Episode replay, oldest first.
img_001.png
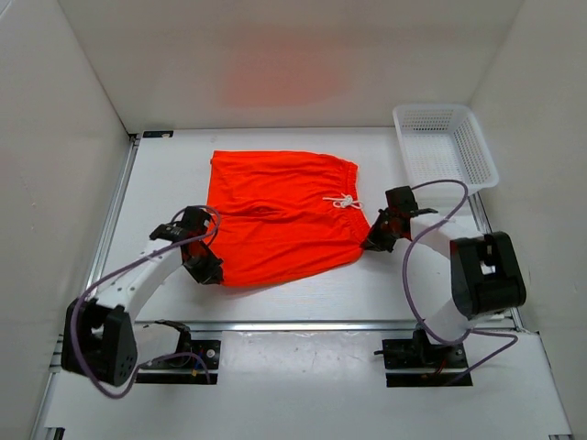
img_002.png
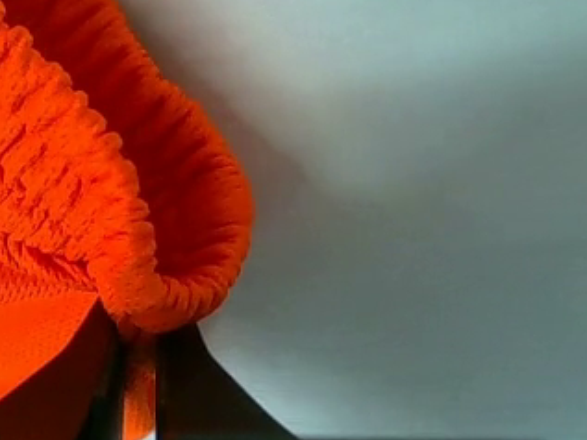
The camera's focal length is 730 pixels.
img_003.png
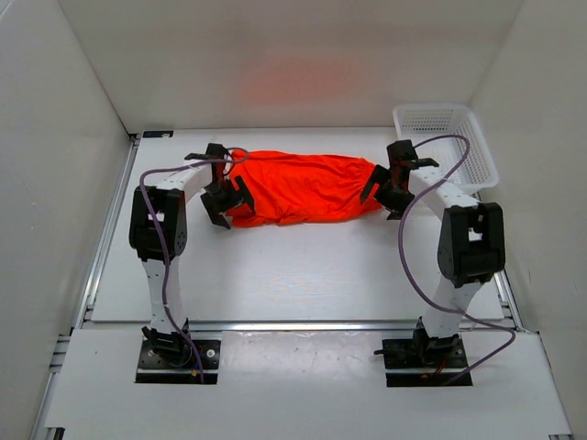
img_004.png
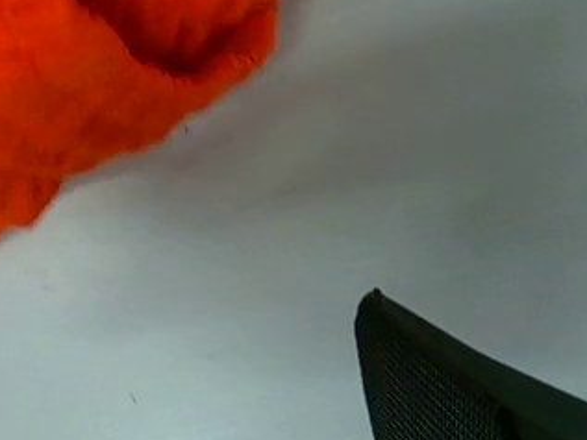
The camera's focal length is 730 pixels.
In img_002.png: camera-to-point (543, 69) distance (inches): 4.1
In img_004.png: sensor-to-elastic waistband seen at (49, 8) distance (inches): 4.8
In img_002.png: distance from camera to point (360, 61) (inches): 4.3
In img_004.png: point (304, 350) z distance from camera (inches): 8.7
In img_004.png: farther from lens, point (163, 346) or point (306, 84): point (163, 346)
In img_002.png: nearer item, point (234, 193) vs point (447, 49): point (447, 49)
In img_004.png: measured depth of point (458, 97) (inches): 6.8
